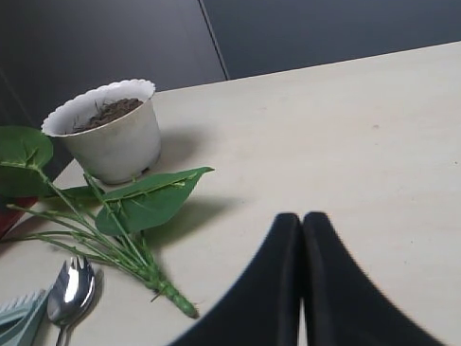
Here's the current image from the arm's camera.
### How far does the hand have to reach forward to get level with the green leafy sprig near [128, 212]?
Approx. 11.3 inches.

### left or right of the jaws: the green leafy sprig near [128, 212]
Left.

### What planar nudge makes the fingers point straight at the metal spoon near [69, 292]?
Left 7.7 inches / down 8.1 inches.

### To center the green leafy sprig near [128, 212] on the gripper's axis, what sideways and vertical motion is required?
Left 6.3 inches / down 6.5 inches.

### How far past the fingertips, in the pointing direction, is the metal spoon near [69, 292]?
Approx. 8.9 inches.

